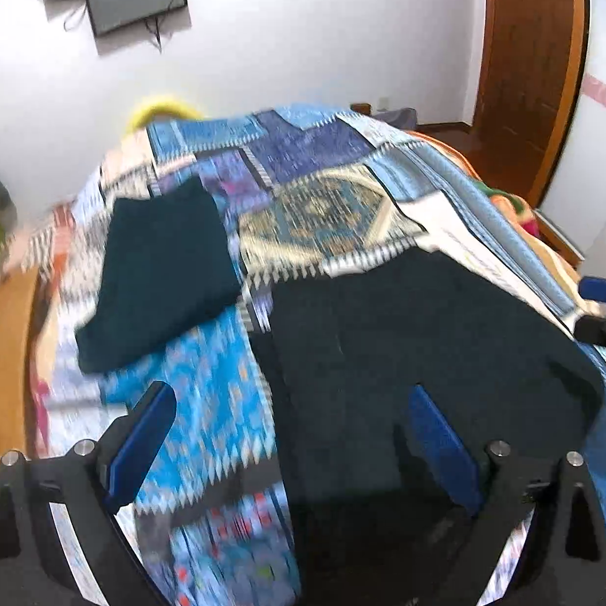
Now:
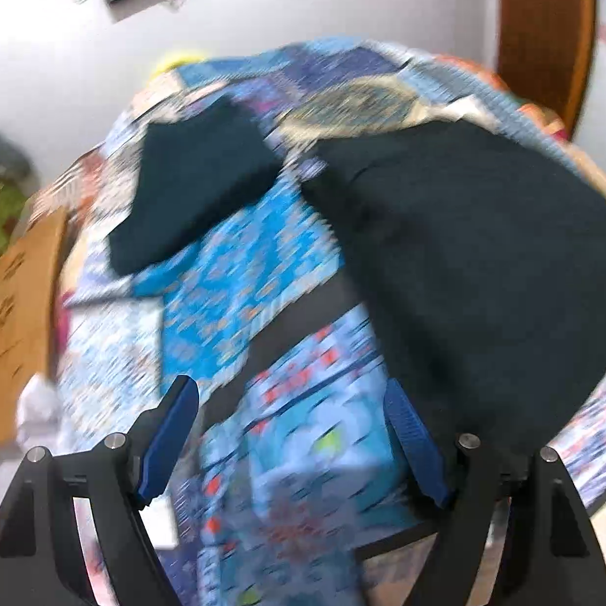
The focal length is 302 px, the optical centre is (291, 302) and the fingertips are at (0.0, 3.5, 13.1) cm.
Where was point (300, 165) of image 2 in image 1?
[254, 301]
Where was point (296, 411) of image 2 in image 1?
[241, 550]
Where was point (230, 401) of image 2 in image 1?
[192, 515]
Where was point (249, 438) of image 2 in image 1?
[208, 557]
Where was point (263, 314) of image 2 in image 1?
[216, 466]
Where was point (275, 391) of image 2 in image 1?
[226, 530]
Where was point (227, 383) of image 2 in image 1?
[190, 501]
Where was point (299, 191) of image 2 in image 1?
[251, 340]
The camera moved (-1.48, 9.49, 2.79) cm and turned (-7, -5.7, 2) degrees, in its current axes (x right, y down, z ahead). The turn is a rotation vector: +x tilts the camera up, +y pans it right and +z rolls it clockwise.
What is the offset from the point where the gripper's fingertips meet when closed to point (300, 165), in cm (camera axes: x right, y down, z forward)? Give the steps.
Match in image 1: (254, 301)
Lens distortion: too large to triangulate
Depth ≈ 26.4 cm
Right of the camera ≈ 0.8 cm
Down from the camera ≈ -12.9 cm
From the fingertips = (right, down, depth) − fingertips = (0.8, -12.9, 26.4) − (0.0, 3.5, 13.1) = (0.8, -16.4, 13.3) cm
Between the fingers? no
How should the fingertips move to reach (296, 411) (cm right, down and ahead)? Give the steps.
Match in image 1: (241, 550)
Lens distortion: too large to triangulate
Depth ≈ 15.1 cm
Right of the camera ≈ 0.3 cm
Down from the camera ≈ 5.8 cm
From the fingertips = (right, down, depth) − fingertips = (0.3, 5.8, 15.1) − (0.0, 3.5, 13.1) = (0.3, 2.3, 2.0) cm
Between the fingers? no
